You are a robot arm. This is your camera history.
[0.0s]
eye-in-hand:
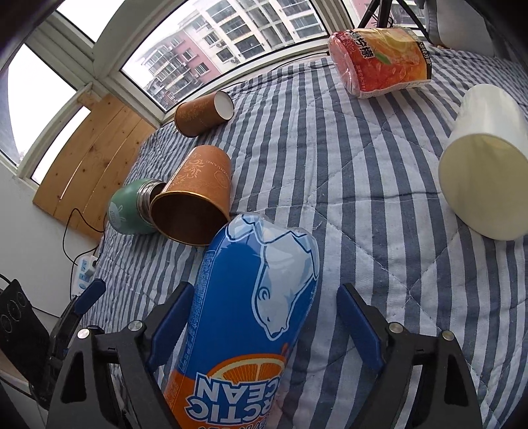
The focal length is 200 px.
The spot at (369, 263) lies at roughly 4.4 inches from the camera.
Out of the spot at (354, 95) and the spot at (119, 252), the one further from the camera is the spot at (119, 252).
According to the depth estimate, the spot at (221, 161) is 7.3 inches from the camera.
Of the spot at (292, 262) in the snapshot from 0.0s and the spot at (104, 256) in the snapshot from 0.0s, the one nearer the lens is the spot at (292, 262) in the snapshot from 0.0s.
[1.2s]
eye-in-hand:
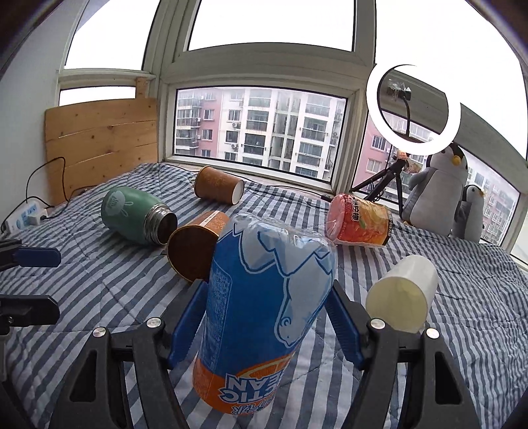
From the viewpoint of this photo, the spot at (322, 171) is 24.7 inches away.
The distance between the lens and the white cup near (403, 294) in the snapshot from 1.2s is 6.1 inches.
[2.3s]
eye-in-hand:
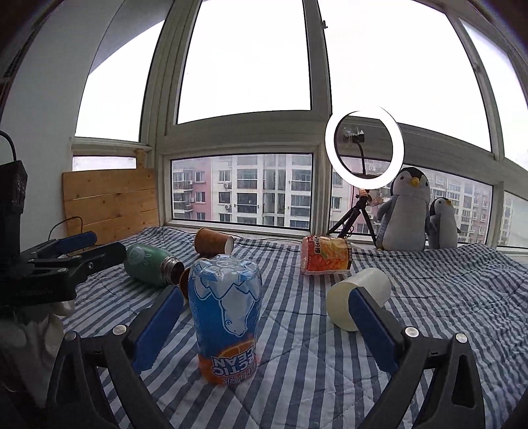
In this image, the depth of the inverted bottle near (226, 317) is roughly 5.6 inches.
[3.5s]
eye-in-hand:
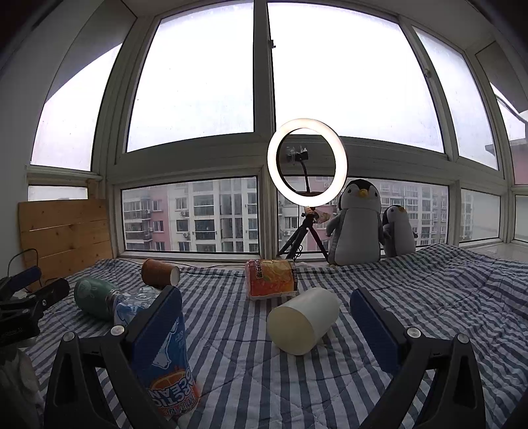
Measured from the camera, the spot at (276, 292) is 15.2 inches away.
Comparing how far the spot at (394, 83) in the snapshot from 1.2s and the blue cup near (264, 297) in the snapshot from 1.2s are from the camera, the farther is the spot at (394, 83) in the snapshot from 1.2s.
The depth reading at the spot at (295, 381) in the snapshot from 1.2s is 5.2 inches.
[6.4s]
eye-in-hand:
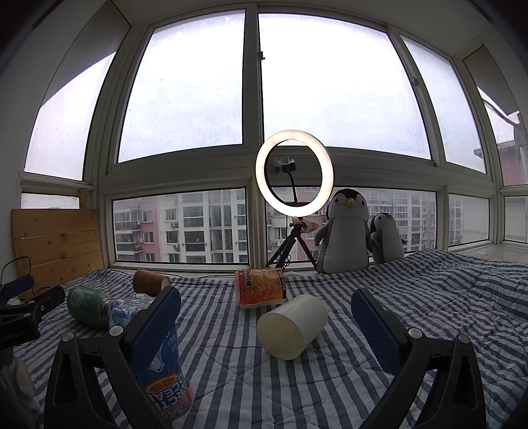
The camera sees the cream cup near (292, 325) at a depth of 8.9 inches.
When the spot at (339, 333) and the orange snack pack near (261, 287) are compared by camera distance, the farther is the orange snack pack near (261, 287).
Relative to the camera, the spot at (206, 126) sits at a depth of 27.3 inches.
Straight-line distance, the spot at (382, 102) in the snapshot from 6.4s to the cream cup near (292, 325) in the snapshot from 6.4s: 39.9 inches.
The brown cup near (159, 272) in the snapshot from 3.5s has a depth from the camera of 17.1 inches.
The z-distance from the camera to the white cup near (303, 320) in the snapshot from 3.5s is 8.7 inches.
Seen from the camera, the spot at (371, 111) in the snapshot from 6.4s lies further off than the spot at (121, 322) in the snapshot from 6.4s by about 23.7 inches.
